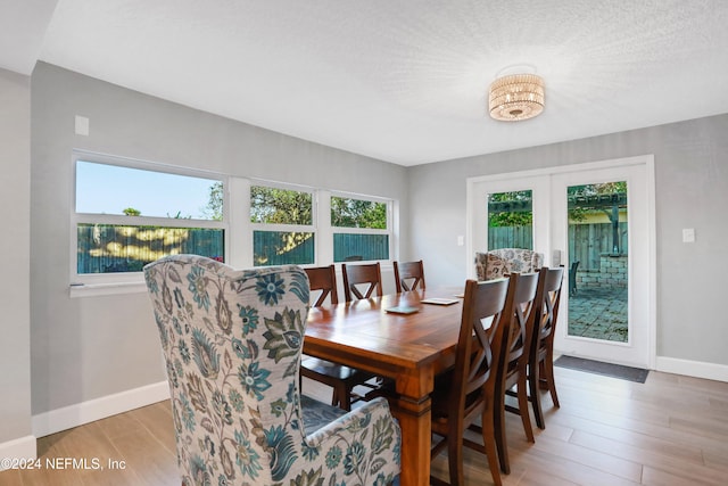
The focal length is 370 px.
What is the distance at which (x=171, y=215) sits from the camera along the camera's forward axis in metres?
2.85

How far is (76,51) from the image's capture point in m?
2.08

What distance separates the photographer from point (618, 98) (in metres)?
2.72

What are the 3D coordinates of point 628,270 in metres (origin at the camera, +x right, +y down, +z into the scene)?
(2.56, 0.26, 3.56)

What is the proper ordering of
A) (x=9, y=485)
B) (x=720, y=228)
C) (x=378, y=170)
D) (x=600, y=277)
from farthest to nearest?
1. (x=378, y=170)
2. (x=600, y=277)
3. (x=720, y=228)
4. (x=9, y=485)

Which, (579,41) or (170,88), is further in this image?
(170,88)

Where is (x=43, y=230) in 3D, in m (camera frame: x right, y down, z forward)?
(-1.94, -0.08, 2.22)

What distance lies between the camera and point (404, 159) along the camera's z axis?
4699mm

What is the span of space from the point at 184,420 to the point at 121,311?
170cm

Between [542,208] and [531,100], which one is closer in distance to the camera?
[531,100]

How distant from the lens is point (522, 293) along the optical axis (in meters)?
1.68

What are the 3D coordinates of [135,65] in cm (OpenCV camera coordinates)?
(-138, -107, 223)

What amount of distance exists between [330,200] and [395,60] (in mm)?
2132

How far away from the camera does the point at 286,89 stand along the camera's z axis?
257 centimetres

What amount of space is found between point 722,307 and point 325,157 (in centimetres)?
382

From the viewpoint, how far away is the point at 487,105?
2846mm

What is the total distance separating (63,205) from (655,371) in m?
4.81

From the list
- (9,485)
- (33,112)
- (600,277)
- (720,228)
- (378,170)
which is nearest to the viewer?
(9,485)

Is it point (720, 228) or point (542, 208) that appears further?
point (542, 208)

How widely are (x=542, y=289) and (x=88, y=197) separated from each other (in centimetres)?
293

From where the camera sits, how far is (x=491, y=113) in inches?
93.9

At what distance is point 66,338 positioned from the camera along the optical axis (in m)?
2.31

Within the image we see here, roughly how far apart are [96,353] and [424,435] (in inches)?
90.0
